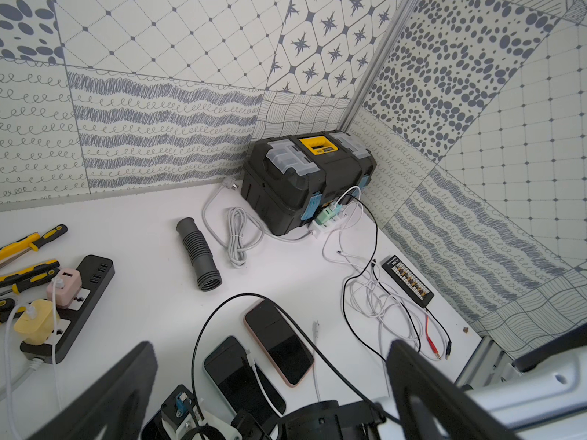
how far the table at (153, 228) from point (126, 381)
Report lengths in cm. ~54.2 centimetres
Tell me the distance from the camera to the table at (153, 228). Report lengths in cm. ~54.3 centimetres
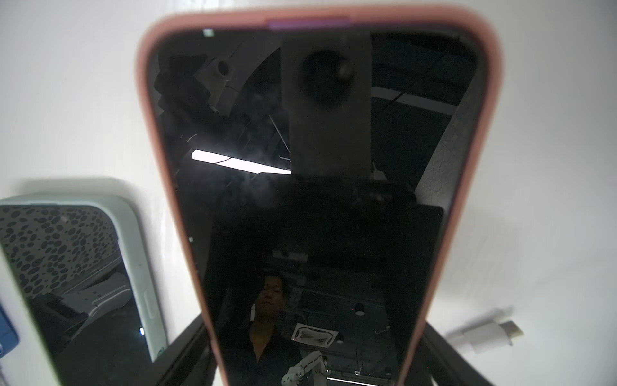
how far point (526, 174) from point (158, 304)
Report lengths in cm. ~19.5 centimetres
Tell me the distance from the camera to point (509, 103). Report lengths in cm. ~8.6 centimetres
